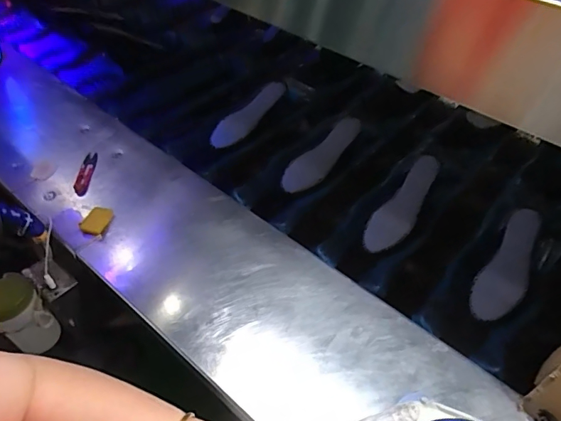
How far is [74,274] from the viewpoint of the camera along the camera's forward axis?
70.2cm

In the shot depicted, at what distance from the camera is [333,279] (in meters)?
0.633

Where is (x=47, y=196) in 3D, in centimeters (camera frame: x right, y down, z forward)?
(-40.3, -2.4, 73.9)

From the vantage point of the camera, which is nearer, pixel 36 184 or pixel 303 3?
pixel 303 3

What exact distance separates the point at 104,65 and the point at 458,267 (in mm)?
949

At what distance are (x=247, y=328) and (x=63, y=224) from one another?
0.351m

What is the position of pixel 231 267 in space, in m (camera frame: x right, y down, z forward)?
(-0.073, 0.085, 0.639)

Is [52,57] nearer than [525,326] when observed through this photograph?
No

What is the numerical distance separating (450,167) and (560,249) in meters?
0.238

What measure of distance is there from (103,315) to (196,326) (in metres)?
0.264

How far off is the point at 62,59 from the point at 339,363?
0.982 meters

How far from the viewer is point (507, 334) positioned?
626 mm

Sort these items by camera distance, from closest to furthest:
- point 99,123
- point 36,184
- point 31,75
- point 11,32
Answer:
point 36,184, point 99,123, point 31,75, point 11,32

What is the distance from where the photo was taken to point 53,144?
0.829 m

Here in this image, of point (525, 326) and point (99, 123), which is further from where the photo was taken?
point (99, 123)

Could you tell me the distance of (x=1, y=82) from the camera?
94.3 cm

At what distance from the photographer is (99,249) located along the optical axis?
66.5 centimetres

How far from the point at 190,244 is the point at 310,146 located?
32.0 centimetres

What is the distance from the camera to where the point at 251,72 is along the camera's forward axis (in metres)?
1.097

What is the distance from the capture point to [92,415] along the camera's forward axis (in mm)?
310

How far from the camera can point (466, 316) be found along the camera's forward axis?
0.649m

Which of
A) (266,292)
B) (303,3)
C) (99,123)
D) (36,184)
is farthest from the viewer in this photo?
(99,123)

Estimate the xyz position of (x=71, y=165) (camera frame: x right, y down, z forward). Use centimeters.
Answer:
(-38.2, -8.3, 78.2)
